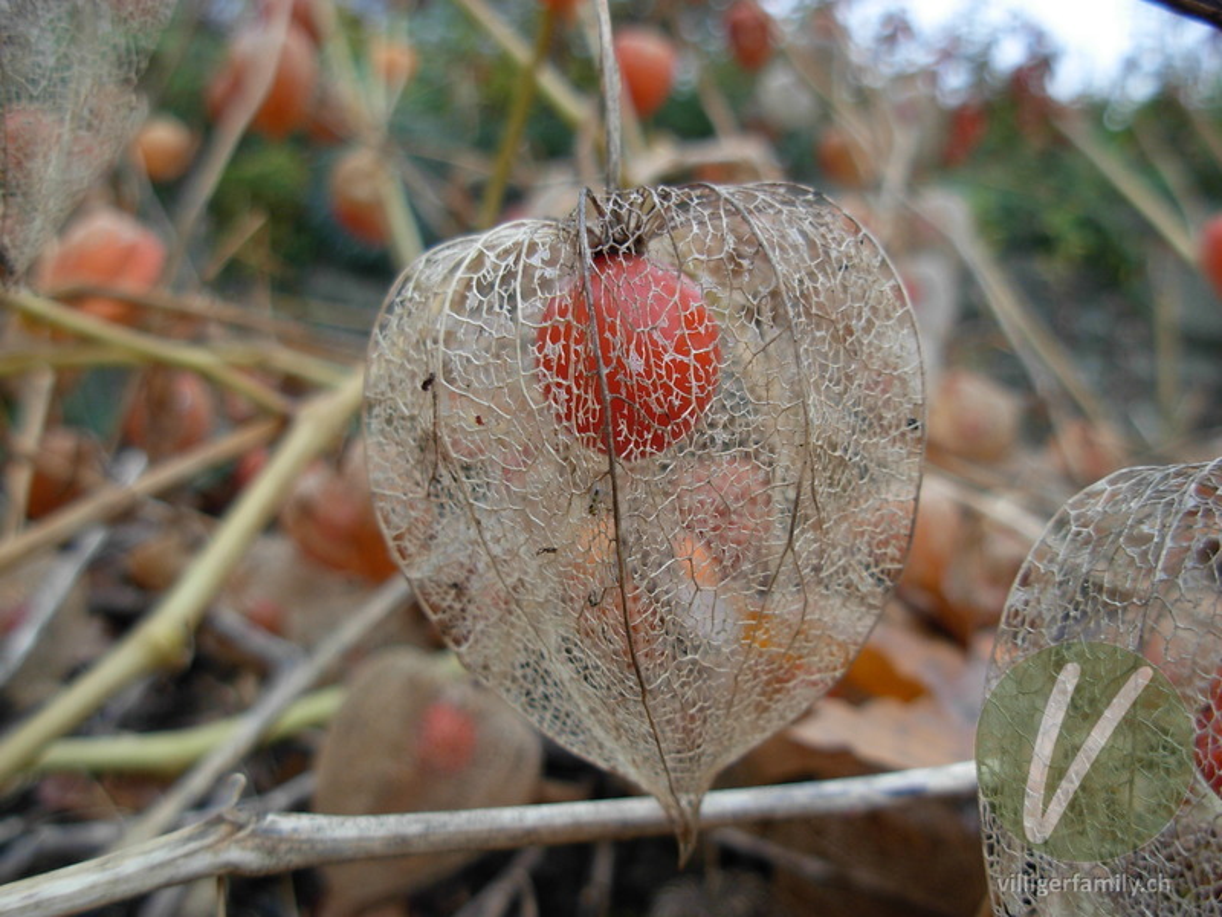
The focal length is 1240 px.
Would the translucent husk at column 683, row 506 go between two walls 6.5 centimetres apart? True or false? Answer: true
From this vantage point, how far off is the red berry at column 630, row 356, in centimetres? Write numbers in words. Answer: nine centimetres
Does a 3 centimetres opening suffice to grasp the red berry at column 630, row 356 across its width? True or false? Answer: true
In the actual world, the red berry at column 630, row 356 is how far from the translucent husk at column 683, row 506, in centimetres? Write numbers in words. Answer: one centimetre
